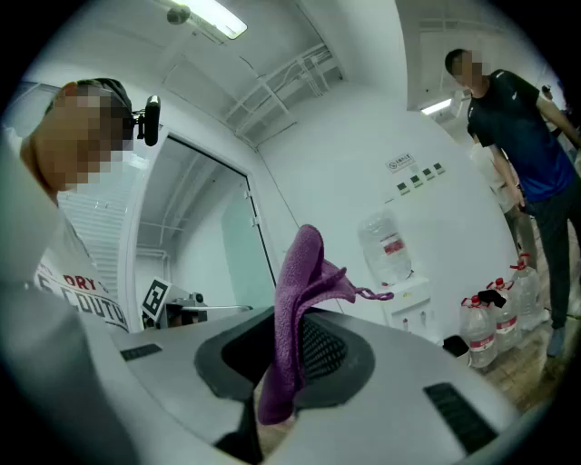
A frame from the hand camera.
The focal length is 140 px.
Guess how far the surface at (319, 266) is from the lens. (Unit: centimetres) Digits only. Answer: 10.4
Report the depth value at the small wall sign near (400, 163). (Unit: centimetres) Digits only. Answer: 87.9
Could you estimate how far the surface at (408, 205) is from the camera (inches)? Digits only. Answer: 32.8
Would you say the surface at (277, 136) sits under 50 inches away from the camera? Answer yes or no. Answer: no
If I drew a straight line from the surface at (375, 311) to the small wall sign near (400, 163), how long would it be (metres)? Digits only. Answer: 1.201
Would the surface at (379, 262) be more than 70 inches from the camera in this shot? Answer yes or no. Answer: no
